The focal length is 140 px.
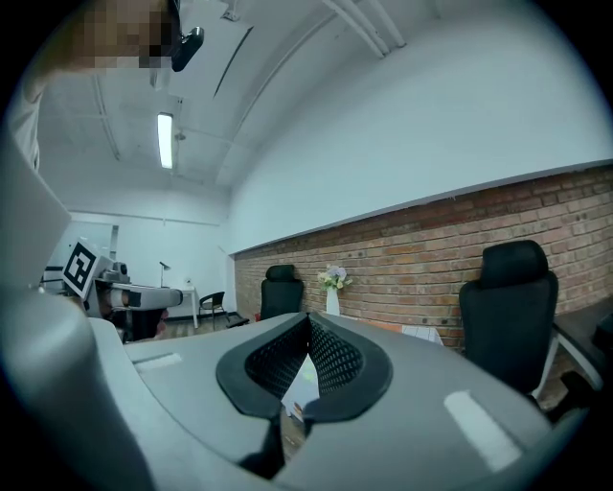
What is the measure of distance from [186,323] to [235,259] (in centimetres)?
169.2

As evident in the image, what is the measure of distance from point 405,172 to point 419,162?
0.086 metres

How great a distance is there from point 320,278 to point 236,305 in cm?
290.2

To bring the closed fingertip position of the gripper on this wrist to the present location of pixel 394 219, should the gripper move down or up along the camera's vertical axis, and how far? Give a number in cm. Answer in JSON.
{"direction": "up", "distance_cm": 19.3}

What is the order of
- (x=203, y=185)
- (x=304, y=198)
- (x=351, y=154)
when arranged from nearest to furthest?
(x=351, y=154), (x=304, y=198), (x=203, y=185)

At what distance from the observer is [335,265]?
108.9 cm

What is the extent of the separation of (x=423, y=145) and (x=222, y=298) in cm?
337.9

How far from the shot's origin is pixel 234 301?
2.985 m

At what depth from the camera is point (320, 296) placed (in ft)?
3.859

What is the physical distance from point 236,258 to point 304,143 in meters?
2.713

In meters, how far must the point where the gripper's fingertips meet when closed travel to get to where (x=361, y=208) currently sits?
0.816

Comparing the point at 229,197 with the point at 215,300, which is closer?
the point at 215,300

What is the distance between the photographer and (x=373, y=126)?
0.747m

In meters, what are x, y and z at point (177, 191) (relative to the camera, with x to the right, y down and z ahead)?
(-2.955, -1.160, 2.524)

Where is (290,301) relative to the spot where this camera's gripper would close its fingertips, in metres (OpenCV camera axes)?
(-0.153, 0.504, 1.189)

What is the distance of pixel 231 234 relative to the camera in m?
2.885

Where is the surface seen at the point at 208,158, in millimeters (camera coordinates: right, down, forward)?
(-1966, -1655, 2291)

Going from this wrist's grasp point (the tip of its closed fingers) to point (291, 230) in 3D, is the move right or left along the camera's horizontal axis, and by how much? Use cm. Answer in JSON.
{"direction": "left", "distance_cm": 13.9}

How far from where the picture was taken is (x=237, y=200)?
9.110ft

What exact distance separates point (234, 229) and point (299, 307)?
219.9cm

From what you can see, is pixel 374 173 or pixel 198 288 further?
pixel 198 288

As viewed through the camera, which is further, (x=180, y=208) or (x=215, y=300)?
(x=180, y=208)

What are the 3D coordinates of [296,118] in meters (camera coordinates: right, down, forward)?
(-0.135, -1.477, 1.409)

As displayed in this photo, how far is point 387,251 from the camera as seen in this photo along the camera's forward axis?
0.811 metres

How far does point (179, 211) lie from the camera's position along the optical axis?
2535 mm

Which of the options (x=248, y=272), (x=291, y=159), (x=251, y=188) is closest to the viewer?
(x=291, y=159)

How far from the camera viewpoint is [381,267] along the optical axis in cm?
83.1
